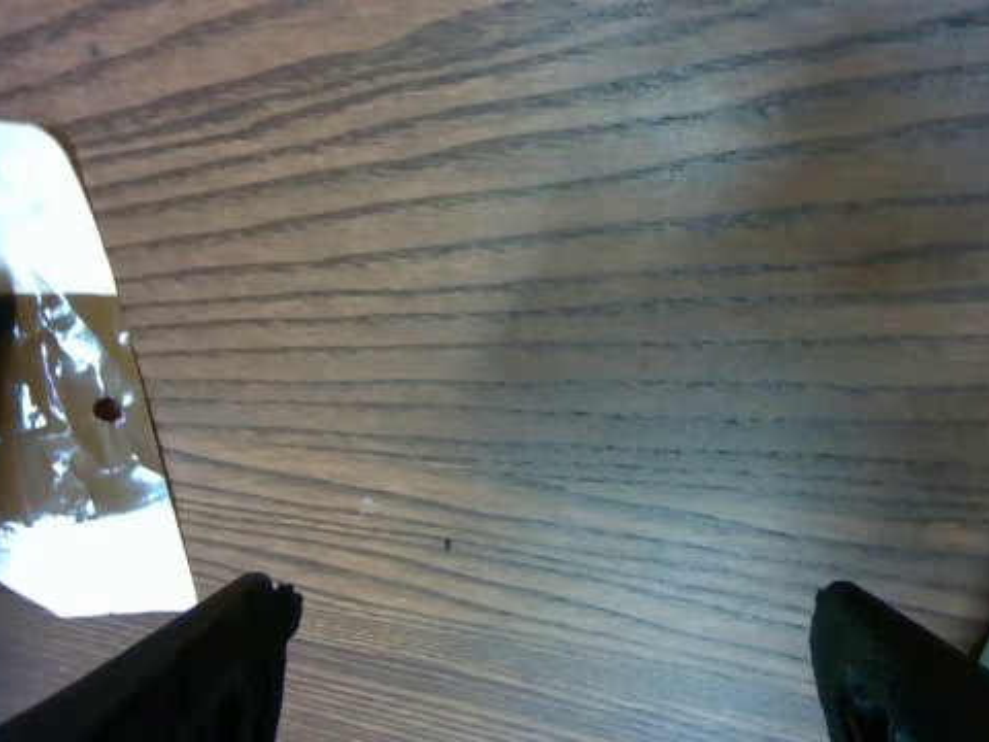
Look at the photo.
Prompt: Fingertips: closer than 0.3m to the packet near (50, 514)? Answer yes or no.
Response: Yes

